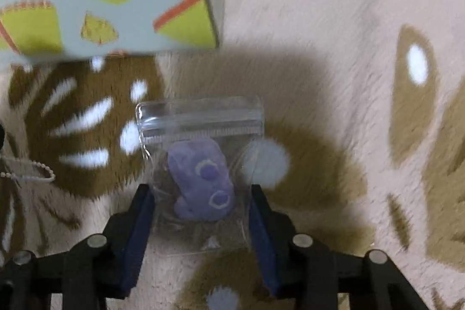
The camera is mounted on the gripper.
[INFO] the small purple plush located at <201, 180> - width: 2.8 centimetres
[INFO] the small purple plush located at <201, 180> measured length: 4.3 centimetres
